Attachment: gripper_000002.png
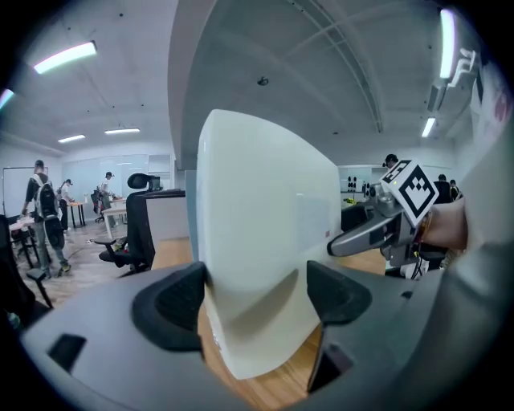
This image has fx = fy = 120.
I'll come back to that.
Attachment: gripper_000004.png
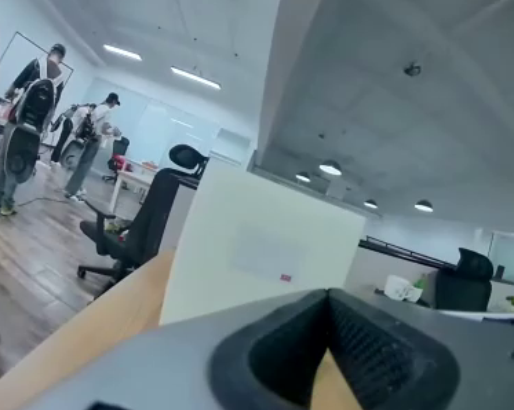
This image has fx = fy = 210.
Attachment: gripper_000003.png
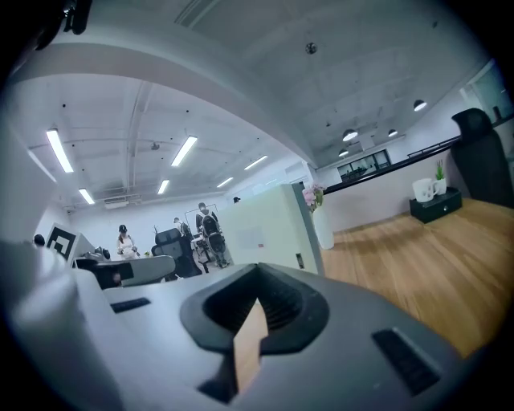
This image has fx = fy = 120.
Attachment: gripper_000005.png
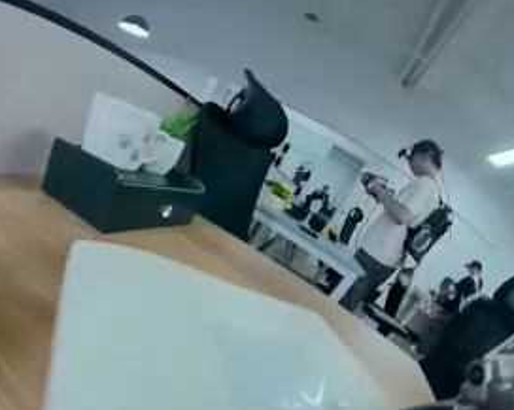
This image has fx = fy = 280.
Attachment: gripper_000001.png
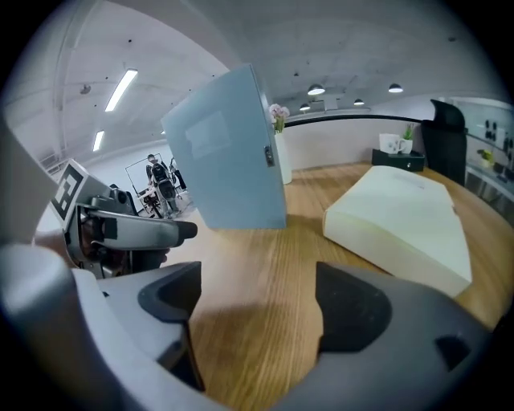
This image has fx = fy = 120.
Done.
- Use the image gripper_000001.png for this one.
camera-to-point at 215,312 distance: 0.14 metres
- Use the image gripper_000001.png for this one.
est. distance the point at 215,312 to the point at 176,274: 0.15 metres
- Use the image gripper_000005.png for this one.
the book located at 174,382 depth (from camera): 0.08 metres
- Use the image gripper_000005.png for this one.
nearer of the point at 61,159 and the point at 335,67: the point at 61,159
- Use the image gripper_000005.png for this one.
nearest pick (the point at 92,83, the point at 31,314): the point at 31,314
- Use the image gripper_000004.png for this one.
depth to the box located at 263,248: 0.28 metres
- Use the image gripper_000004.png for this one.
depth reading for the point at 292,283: 0.28 metres
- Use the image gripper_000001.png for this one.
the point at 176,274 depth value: 0.05 metres
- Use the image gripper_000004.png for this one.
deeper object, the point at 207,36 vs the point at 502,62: the point at 207,36
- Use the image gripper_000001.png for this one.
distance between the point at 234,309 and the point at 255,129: 0.27 metres
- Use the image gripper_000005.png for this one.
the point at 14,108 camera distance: 0.32 metres
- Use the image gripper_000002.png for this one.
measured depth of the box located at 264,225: 0.08 metres
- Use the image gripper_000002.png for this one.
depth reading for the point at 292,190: 0.10 metres
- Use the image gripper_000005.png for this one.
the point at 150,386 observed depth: 0.08 metres
